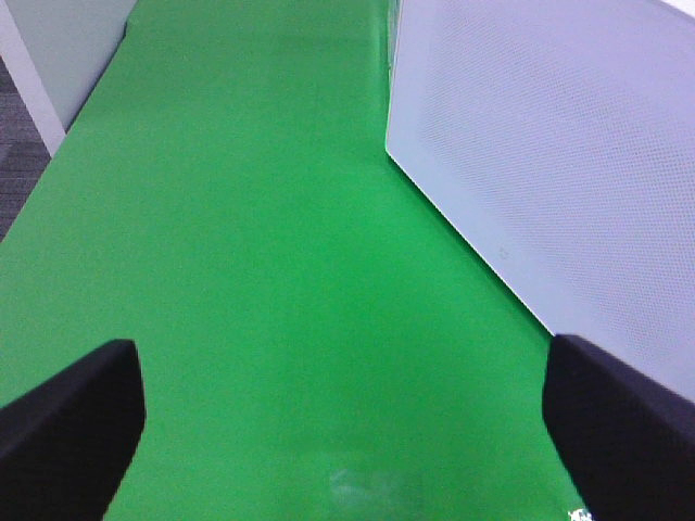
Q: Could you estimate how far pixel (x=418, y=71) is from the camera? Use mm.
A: Depth: 448 mm.
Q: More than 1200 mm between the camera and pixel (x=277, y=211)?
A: No.
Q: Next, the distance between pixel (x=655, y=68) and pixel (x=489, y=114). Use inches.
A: About 5.1 in apart.
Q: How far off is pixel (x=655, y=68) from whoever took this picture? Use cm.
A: Maybe 26.1 cm.
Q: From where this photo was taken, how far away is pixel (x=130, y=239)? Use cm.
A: Estimated at 47.6 cm.
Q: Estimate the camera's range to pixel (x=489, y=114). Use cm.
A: 38.2 cm from the camera.
